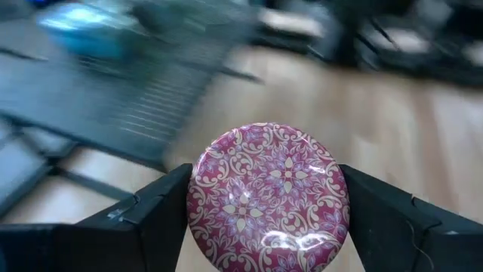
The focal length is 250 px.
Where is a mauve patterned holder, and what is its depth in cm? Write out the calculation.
Pixel: (269, 199)
Opposite edges: (187, 197), (347, 197)
Apparent span = 347 − 187 = 160 px
Physical span ≈ 5.6 cm
Distance from the camera = focal length × physical span ÷ apparent span = 250 × 5.6 ÷ 160 = 8.8 cm
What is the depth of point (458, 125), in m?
0.38
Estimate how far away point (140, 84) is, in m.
0.24
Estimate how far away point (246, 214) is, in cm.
8.1
